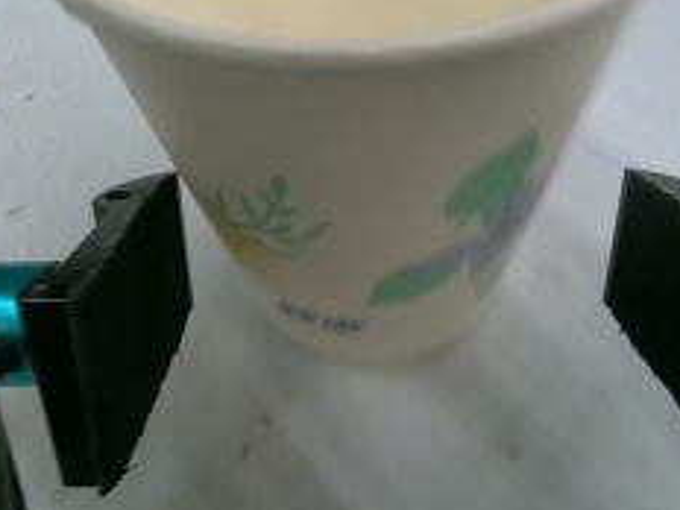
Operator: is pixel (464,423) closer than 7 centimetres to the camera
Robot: No.
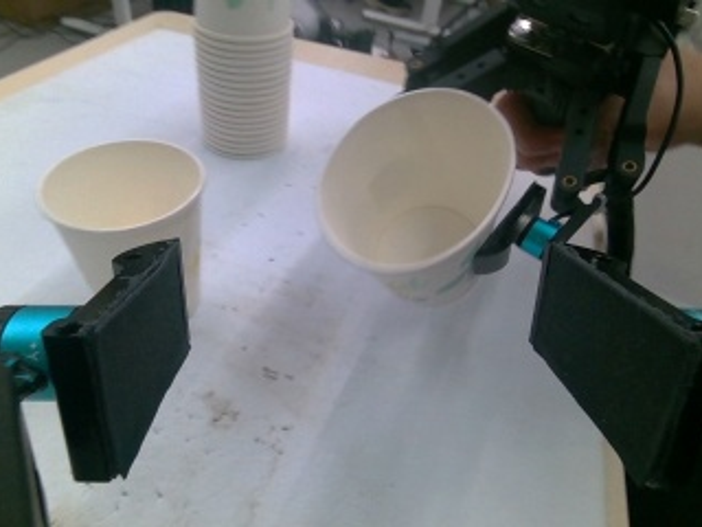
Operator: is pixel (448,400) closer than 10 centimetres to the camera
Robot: No.
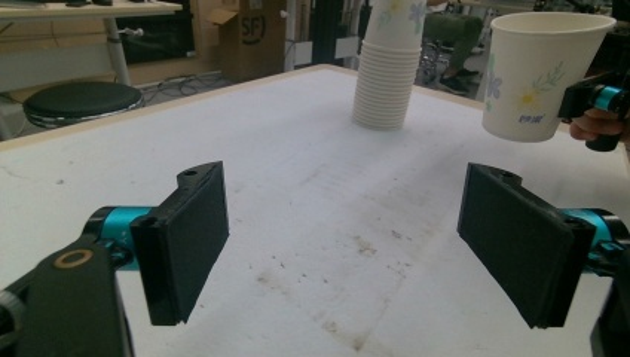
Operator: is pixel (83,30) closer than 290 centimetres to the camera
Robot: Yes.
